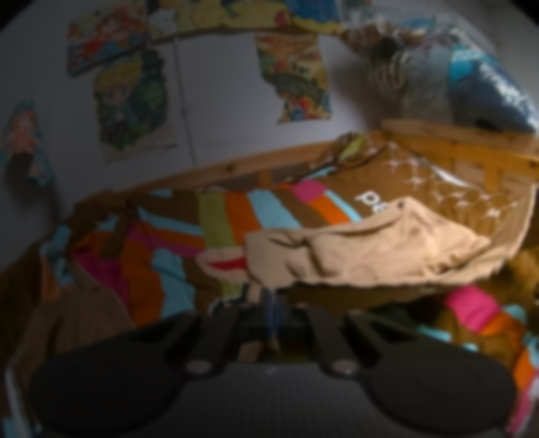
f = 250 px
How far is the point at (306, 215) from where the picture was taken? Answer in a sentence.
That's 66.9 cm.
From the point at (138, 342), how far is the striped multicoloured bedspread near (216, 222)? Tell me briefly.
About 56.1 cm apart.
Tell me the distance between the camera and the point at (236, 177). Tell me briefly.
Depth: 77.7 cm.
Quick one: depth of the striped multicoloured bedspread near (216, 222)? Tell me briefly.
61.5 cm.
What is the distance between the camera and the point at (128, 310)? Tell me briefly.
Depth: 27.9 cm.
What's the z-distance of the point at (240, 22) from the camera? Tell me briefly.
Around 63.6 cm.
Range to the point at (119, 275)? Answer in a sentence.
The point at (119, 275) sits about 36.2 cm away.
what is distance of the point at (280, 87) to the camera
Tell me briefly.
Estimated at 78.4 cm.
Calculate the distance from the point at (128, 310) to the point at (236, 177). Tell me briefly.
57.7 cm or so.
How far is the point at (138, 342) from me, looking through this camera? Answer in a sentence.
I'd say 6.6 cm.
